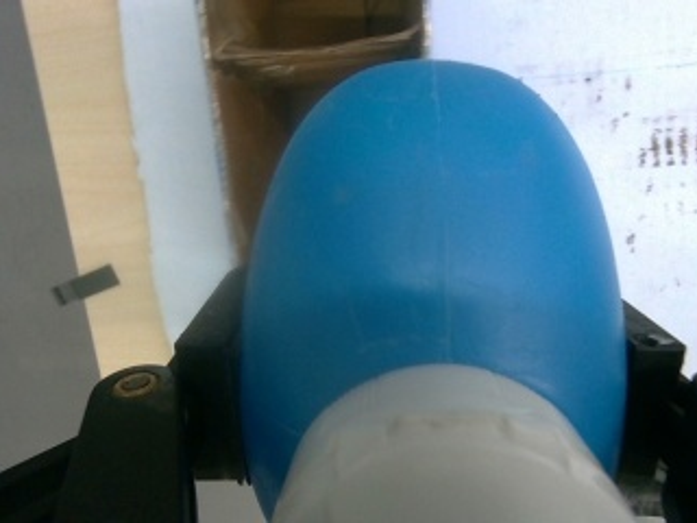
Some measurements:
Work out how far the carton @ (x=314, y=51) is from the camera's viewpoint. 0.24m
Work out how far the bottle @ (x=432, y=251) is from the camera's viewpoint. 0.07m
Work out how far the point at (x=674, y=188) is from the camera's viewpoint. 0.39m
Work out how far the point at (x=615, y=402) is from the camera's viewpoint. 0.07m
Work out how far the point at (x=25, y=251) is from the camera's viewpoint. 1.13m
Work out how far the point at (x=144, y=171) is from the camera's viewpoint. 0.41m
